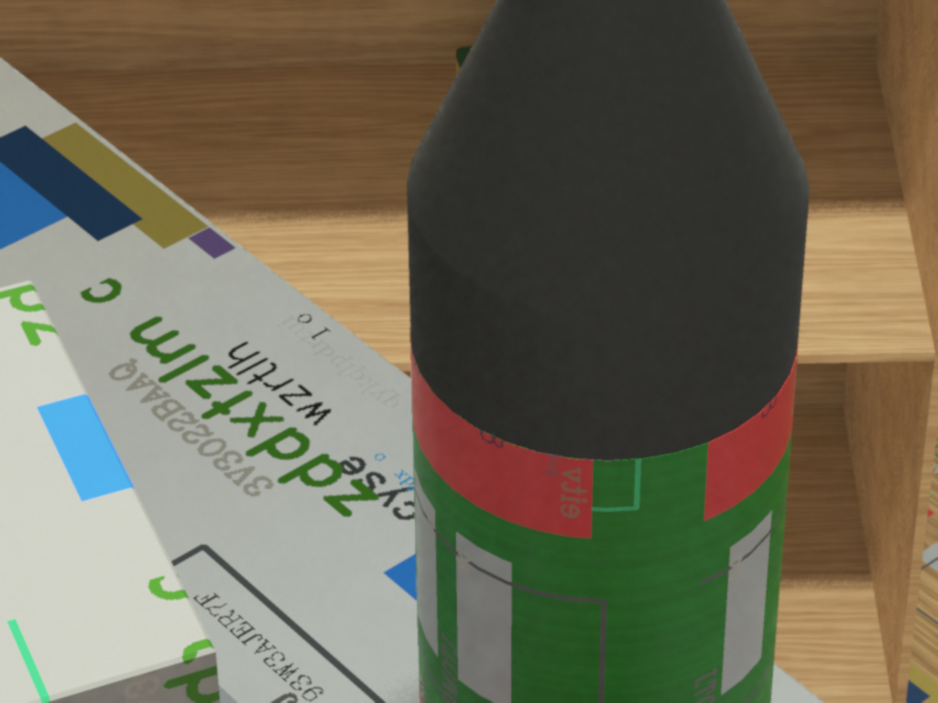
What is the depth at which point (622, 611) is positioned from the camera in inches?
24.73

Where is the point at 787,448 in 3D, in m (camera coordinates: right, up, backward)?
(0.063, -0.019, -0.636)

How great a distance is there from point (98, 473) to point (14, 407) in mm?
30

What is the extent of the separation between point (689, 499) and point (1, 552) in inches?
6.23

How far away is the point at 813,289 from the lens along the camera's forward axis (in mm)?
1782

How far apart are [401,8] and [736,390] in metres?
1.34

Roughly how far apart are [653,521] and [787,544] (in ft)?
4.71

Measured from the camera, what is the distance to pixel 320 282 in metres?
1.79

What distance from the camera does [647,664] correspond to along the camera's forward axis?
2.096 ft

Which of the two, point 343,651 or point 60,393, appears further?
point 343,651

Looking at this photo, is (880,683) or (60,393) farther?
(880,683)

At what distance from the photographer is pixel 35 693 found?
652 millimetres

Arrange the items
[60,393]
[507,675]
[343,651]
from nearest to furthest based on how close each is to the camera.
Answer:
1. [507,675]
2. [60,393]
3. [343,651]

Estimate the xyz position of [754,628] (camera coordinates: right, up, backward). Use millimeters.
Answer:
(58, -56, -654)

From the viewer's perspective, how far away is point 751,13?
1.93 m

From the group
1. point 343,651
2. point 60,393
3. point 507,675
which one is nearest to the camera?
point 507,675

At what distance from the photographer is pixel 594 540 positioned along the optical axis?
2.020 ft

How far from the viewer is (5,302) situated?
74.7cm

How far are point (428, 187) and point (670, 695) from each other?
12.2 centimetres

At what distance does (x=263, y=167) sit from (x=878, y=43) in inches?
14.94

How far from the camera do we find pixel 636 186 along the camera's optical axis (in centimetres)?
57.2

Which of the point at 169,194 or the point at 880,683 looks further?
the point at 880,683

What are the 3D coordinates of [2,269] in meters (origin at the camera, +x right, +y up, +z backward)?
(-0.128, 0.023, -0.886)
